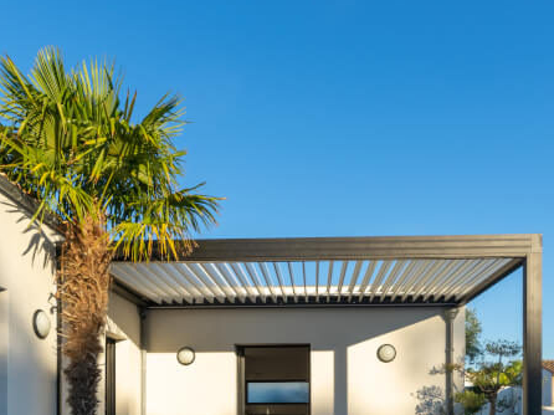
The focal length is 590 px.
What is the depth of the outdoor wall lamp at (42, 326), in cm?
592.6
